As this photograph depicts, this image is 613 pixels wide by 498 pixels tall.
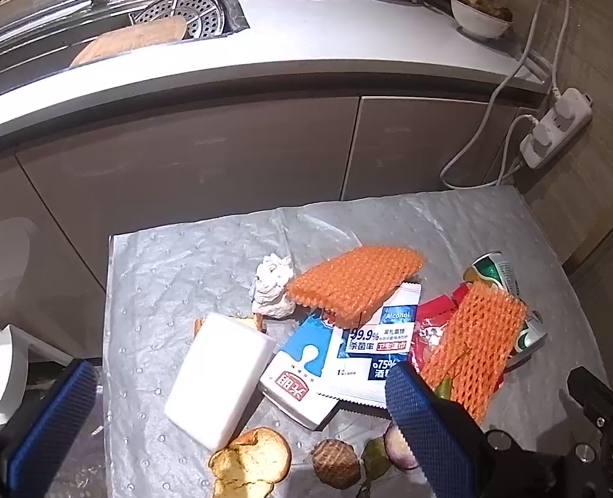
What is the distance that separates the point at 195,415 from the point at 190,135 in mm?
315

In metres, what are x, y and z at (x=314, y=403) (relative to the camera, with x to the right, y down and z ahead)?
(0.009, 0.117, 0.257)

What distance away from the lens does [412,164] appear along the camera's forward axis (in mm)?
537

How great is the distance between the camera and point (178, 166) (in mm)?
434

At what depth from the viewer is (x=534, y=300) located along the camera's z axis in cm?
38.2

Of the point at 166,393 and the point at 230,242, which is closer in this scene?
the point at 166,393

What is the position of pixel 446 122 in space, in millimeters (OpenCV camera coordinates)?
(213, -185, 478)

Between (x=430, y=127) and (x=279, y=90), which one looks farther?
(x=430, y=127)

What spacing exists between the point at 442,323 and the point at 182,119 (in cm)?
35.9

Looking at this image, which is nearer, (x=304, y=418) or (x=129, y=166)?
(x=304, y=418)

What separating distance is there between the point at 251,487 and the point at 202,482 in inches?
1.66

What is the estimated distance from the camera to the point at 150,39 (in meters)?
0.439

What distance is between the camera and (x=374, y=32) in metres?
0.438

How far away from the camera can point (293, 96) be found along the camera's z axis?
40.0cm

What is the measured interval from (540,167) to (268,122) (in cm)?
47.2

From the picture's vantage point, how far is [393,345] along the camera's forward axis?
0.933 ft

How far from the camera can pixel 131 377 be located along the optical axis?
0.288 m

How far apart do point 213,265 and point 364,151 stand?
0.891 feet

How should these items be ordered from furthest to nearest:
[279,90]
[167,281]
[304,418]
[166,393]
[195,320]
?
[279,90] > [167,281] > [195,320] > [166,393] > [304,418]

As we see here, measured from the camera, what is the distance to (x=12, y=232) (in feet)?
1.377

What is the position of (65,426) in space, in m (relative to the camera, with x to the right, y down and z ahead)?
(-0.065, 0.049, 0.073)

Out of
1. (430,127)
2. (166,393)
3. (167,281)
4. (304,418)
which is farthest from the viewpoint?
(430,127)

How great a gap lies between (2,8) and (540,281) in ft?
4.063
